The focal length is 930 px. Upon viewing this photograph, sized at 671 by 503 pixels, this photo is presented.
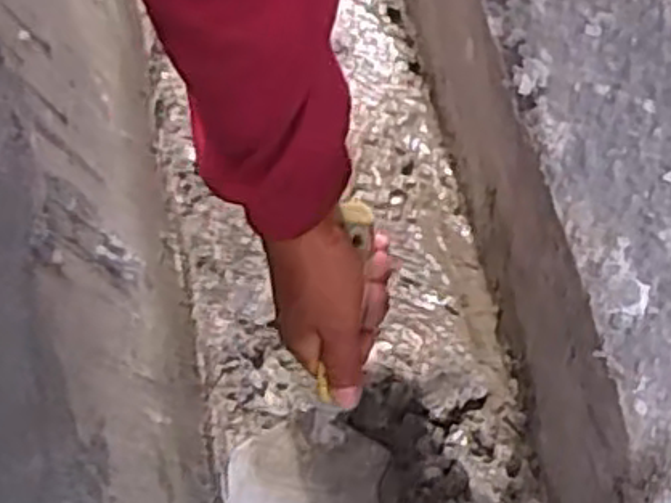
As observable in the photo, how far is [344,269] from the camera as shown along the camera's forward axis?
0.555 metres

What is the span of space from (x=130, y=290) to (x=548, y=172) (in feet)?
1.019

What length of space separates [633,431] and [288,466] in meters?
0.323

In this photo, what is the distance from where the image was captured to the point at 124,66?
29.27 inches

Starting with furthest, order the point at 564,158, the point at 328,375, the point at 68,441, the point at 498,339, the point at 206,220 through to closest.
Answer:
the point at 206,220 > the point at 498,339 > the point at 328,375 > the point at 68,441 > the point at 564,158

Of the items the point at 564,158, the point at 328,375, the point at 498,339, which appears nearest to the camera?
the point at 564,158

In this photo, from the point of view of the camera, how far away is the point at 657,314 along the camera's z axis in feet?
1.216

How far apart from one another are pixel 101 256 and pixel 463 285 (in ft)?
0.849

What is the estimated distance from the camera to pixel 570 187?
0.396m

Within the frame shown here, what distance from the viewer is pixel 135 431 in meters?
0.550

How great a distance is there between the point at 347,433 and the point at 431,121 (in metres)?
0.258

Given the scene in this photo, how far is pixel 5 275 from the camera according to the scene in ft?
1.451

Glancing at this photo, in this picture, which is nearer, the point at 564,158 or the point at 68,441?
the point at 564,158

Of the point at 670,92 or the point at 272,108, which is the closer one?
the point at 670,92

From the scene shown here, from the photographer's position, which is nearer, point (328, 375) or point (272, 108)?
point (272, 108)

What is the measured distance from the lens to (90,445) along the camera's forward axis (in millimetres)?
490

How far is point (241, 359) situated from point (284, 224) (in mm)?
208

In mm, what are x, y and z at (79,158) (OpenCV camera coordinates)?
(-154, -56, 603)

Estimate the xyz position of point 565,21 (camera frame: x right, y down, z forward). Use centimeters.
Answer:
(10.8, -10.7, 42.9)

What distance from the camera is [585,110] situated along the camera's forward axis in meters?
0.412

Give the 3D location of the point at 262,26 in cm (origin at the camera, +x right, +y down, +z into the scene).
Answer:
(-3.2, -10.4, 44.8)

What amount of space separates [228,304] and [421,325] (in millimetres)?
146

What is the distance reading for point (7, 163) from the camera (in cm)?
48.6
